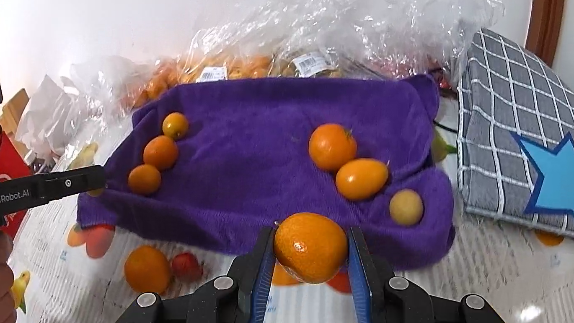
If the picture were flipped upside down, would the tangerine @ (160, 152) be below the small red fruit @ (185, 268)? yes
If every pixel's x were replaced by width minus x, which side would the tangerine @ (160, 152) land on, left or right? right
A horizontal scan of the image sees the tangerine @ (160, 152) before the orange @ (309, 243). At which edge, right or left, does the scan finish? right
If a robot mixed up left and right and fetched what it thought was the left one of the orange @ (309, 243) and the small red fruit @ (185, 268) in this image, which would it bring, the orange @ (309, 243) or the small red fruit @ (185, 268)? the orange
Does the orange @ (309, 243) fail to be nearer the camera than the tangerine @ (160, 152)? no
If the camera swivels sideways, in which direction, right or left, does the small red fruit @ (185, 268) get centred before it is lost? left
